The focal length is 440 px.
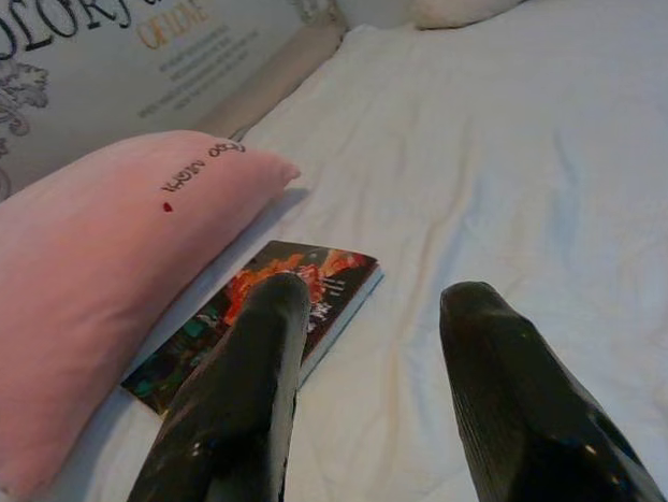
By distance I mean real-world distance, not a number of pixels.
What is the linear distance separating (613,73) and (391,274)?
43.0 centimetres

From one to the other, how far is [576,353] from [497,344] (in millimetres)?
257

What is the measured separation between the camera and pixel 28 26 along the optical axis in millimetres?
574

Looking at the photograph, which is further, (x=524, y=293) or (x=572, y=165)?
(x=572, y=165)

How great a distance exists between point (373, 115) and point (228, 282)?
1.322 feet

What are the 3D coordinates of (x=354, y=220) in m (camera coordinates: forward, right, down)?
(0.489, 0.023, -0.033)

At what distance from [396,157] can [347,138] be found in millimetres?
131

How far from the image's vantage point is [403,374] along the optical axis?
314 mm

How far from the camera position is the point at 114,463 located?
1.146ft

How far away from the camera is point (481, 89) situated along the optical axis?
653mm

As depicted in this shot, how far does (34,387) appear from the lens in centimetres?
33.0

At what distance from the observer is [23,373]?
0.331 meters

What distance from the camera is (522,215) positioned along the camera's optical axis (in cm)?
40.4

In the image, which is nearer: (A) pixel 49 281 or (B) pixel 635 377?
(B) pixel 635 377

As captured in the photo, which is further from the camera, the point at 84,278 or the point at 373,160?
the point at 373,160

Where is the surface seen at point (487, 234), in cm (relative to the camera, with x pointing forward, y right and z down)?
(40.0, 14.0, -1.4)

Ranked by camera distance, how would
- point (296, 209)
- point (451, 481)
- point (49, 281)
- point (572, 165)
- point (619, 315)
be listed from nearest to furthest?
point (451, 481), point (619, 315), point (49, 281), point (572, 165), point (296, 209)

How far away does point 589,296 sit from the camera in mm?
315

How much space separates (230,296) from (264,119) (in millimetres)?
537

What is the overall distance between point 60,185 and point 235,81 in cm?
50.5

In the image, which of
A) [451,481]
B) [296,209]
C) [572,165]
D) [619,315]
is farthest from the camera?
[296,209]

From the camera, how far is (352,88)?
0.851m

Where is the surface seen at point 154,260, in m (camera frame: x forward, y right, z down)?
(0.408, -0.166, 0.009)
